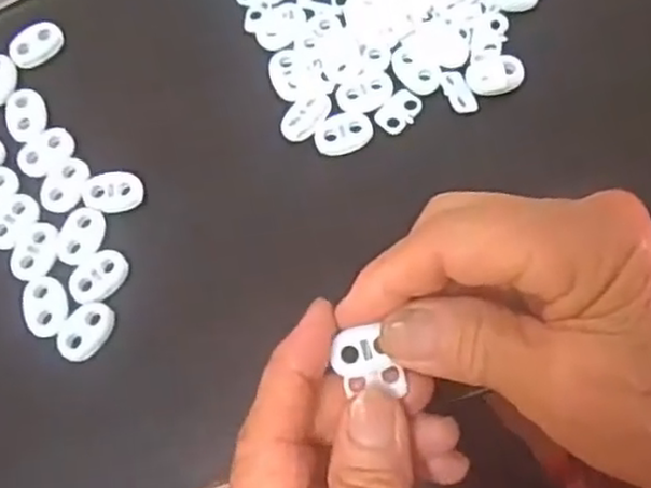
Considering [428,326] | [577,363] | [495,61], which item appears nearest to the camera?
[577,363]

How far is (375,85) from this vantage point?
0.300m

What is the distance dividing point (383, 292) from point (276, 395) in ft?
0.135

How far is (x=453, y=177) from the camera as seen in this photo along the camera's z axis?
0.297m

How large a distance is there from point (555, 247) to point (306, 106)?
138 millimetres

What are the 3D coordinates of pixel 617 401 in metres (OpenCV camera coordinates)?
(0.070, 0.038, 0.182)

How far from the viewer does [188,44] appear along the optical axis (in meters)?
0.316

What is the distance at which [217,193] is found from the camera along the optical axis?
296 mm

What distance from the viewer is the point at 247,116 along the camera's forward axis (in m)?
0.302

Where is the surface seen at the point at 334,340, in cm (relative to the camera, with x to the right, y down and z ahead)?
(0.3, 2.9, 22.7)

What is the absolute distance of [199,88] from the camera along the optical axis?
309 millimetres

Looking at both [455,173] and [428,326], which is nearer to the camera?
[428,326]

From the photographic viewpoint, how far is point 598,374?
0.598 ft

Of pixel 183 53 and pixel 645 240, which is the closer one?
pixel 645 240

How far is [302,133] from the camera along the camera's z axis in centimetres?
29.5

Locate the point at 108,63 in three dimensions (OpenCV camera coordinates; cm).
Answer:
(-8.9, -7.5, 31.8)

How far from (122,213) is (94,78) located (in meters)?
0.063

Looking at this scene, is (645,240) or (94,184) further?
(94,184)

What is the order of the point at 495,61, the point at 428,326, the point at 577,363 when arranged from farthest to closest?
the point at 495,61 → the point at 428,326 → the point at 577,363

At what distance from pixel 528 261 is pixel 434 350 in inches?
1.63

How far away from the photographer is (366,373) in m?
0.228

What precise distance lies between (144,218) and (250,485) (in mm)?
127

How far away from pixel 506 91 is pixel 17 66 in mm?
197
